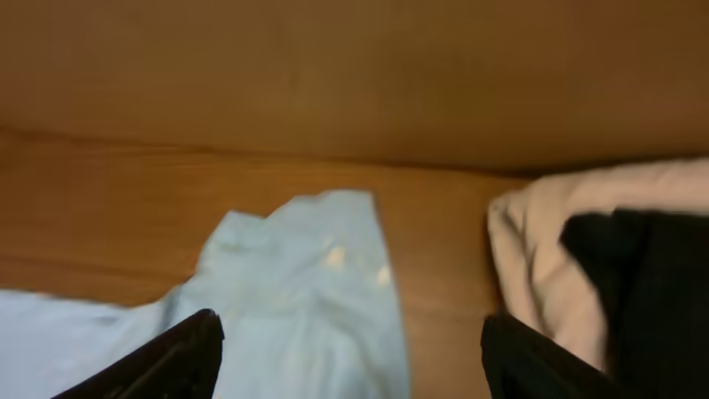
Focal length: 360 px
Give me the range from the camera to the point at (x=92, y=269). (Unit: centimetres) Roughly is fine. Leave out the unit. 38
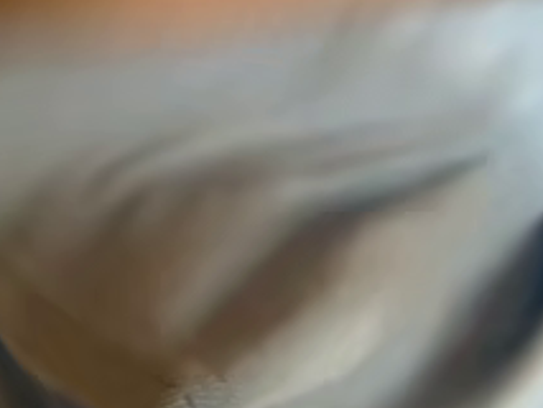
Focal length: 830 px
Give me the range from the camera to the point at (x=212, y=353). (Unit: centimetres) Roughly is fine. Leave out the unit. 27
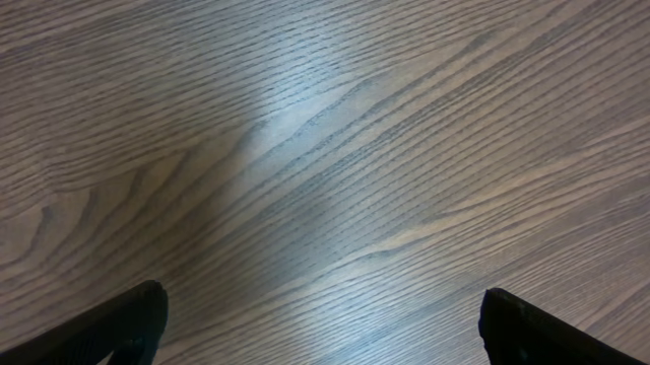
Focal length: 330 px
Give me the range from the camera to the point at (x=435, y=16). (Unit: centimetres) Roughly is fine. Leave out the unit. 24
